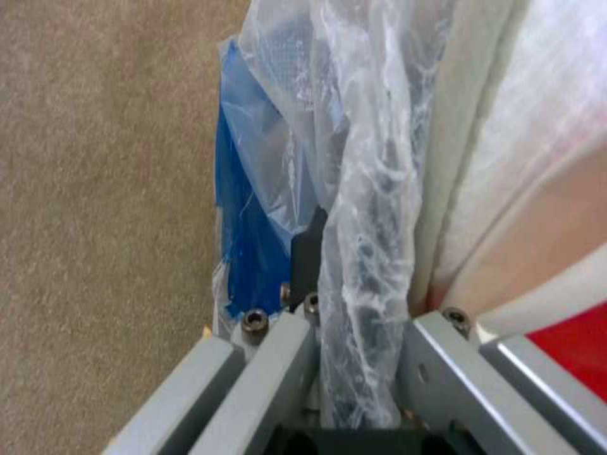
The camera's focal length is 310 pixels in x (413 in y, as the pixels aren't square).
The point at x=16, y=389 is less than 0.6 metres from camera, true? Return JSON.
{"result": true}
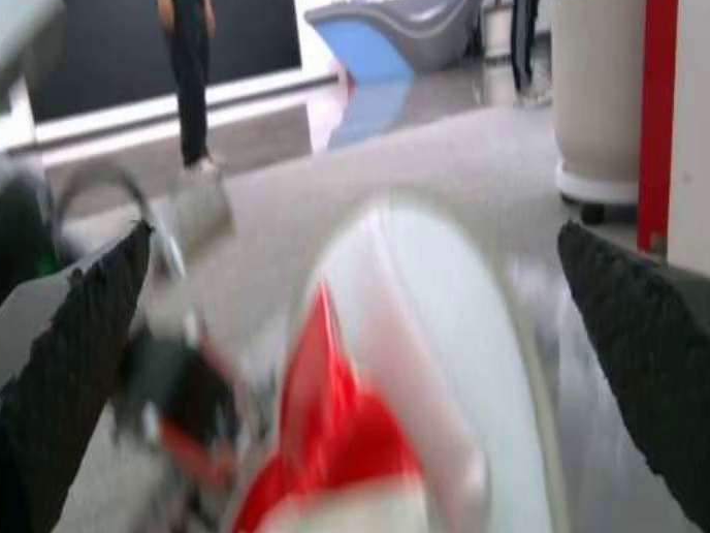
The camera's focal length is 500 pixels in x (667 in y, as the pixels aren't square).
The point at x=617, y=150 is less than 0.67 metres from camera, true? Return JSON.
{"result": false}
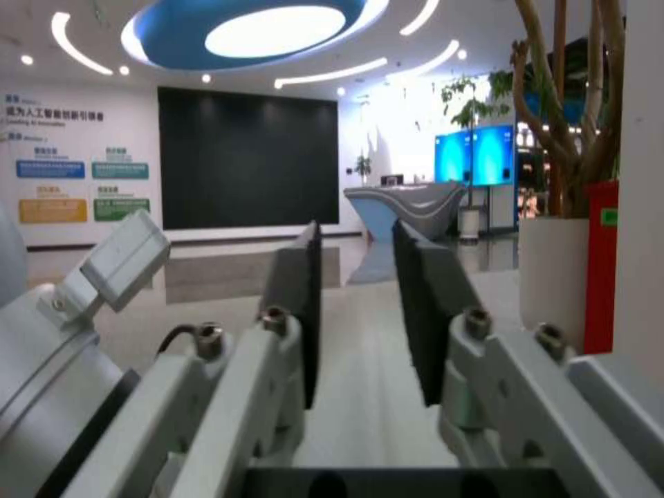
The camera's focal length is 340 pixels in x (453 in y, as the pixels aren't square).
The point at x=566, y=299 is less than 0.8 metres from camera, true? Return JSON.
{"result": false}
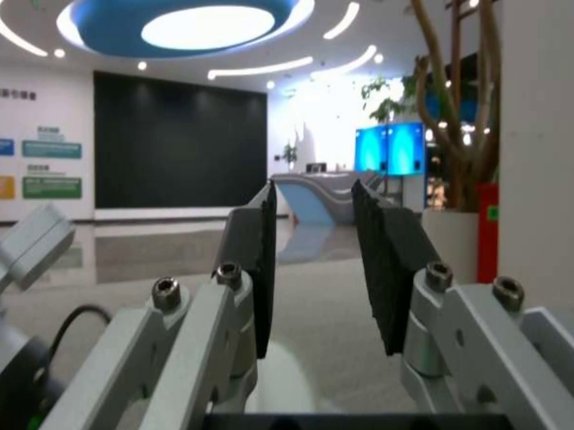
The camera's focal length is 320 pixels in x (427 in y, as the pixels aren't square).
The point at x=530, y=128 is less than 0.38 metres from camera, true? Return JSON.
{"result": false}
